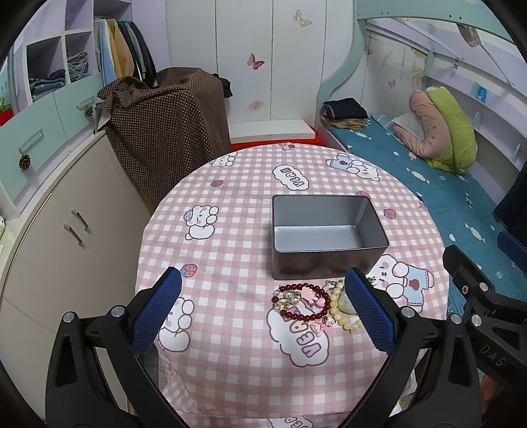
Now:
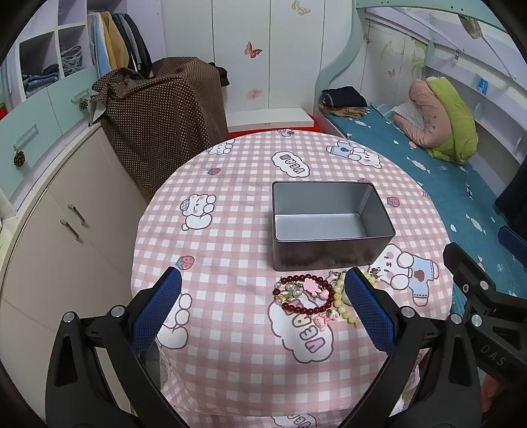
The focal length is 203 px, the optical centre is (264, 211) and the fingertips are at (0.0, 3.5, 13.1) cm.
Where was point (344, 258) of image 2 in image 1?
[340, 269]
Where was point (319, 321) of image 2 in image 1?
[315, 327]
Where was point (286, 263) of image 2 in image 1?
[284, 272]
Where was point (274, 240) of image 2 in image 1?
[273, 251]
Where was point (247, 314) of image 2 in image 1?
[246, 320]
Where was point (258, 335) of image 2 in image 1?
[256, 339]
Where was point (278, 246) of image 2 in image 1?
[277, 256]
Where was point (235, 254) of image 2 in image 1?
[236, 263]
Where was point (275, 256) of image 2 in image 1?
[274, 266]
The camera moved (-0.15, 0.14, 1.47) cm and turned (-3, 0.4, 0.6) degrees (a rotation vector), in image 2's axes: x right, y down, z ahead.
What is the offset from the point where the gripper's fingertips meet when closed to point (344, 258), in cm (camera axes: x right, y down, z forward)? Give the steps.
In image 1: (340, 269)
Lens distortion: small
Without the rotation = (340, 269) rotated by (3, -0.4, -0.6) degrees = (338, 257)
Shift in x = 338 − 344 = -6 px, too small to triangulate
Depth by eye ≈ 22.8 cm
Right of the camera ≈ 9.8 cm
Down from the camera ≈ 5.7 cm
Offset = (right, down, depth) − fingertips = (9.8, 5.7, 22.8) − (0.0, 3.5, 13.1) = (9.8, 2.2, 9.7) cm
Between the fingers? no
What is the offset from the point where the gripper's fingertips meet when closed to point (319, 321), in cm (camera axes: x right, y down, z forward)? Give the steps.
In image 1: (315, 327)
Lens distortion: too large to triangulate
Depth by eye ≈ 20.2 cm
Right of the camera ≈ 6.4 cm
Down from the camera ≈ 12.6 cm
Offset = (right, down, depth) − fingertips = (6.4, 12.6, 20.2) − (0.0, 3.5, 13.1) = (6.4, 9.1, 7.1) cm
Between the fingers? no
